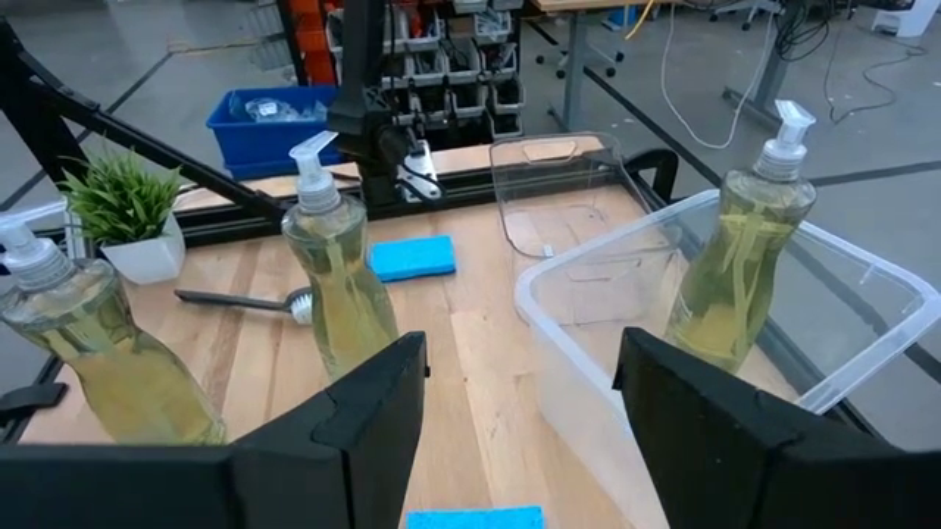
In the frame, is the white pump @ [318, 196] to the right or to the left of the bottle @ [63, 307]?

Right

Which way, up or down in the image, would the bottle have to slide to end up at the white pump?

Up

